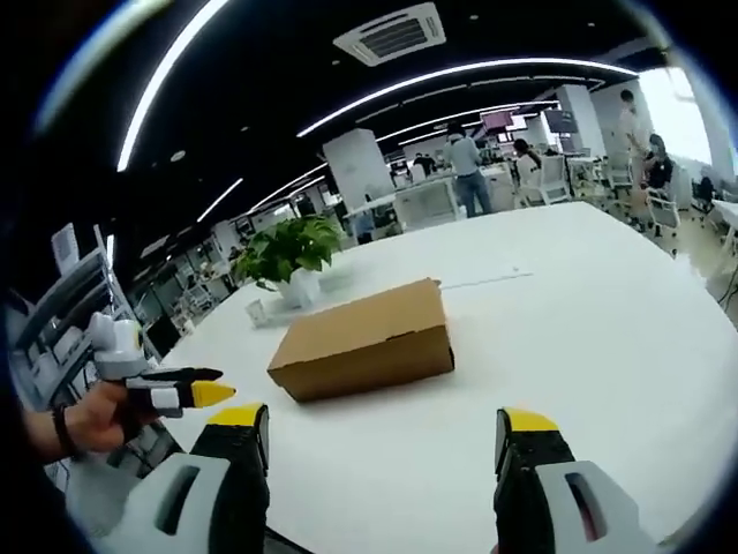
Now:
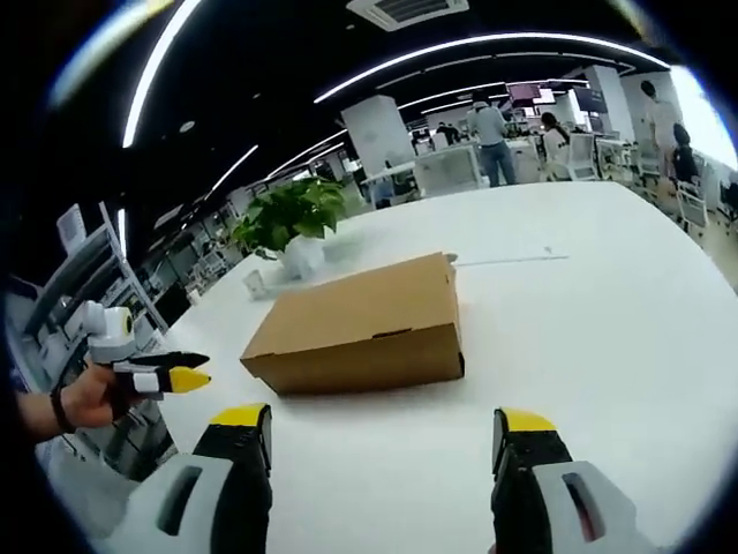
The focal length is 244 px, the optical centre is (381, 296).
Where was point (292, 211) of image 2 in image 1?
[292, 246]
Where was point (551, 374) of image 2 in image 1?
[522, 360]
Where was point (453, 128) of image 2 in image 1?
[430, 158]
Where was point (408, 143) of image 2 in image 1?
[387, 175]
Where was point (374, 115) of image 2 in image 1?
[353, 148]
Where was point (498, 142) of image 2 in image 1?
[473, 172]
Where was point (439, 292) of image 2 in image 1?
[431, 306]
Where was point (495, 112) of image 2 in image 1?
[469, 142]
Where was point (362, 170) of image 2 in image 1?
[343, 204]
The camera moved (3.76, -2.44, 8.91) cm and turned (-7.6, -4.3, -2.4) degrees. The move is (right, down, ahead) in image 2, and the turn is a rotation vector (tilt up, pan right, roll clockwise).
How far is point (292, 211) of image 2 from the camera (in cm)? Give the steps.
In image 1: (292, 246)
Lens distortion: too large to triangulate
Depth by eye ~ 63.1 cm
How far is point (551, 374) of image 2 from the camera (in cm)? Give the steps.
In image 1: (522, 360)
Lens distortion: too large to triangulate
Depth by eye ~ 21.2 cm
